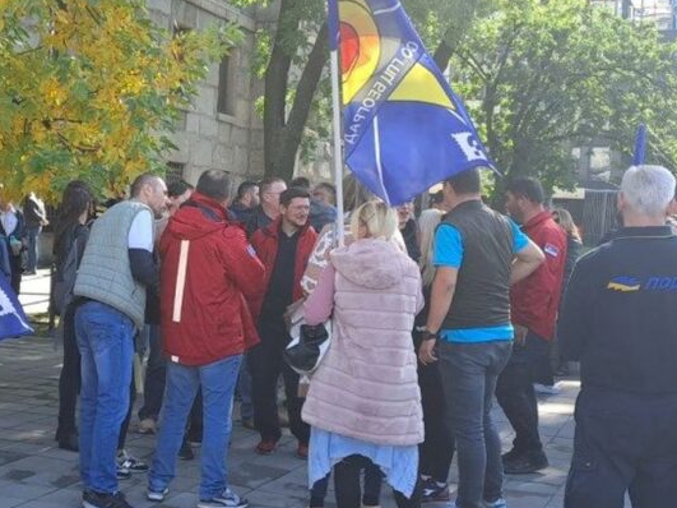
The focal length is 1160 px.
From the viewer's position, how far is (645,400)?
15.1 ft

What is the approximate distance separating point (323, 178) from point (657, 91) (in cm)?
922

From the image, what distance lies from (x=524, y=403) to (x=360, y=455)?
8.31ft

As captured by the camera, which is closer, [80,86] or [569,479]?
[569,479]

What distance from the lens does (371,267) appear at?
555 centimetres

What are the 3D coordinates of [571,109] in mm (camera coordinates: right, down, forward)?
(6245, -3912, 32013)

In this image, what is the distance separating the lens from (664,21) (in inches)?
3222

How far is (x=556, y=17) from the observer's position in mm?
29827

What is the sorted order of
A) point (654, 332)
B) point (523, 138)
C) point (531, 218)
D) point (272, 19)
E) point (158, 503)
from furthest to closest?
point (523, 138)
point (272, 19)
point (531, 218)
point (158, 503)
point (654, 332)

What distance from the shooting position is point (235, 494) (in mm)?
6753

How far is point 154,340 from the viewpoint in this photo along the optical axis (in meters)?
8.93

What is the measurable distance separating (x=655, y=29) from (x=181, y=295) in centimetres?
3036

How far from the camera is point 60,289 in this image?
10174 millimetres

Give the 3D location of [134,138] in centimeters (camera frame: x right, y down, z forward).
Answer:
(-162, -92, 911)

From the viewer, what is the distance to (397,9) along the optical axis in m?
6.23

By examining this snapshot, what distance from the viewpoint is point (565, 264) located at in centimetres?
1000

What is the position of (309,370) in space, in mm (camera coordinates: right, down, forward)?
(-151, 589, 5875)

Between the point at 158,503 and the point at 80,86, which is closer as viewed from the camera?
the point at 158,503

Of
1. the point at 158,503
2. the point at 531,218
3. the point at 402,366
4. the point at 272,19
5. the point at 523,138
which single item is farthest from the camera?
the point at 523,138

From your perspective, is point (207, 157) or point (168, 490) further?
point (207, 157)

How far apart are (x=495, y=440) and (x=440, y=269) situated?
4.20ft

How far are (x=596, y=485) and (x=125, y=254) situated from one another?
299cm

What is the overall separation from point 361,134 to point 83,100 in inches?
136
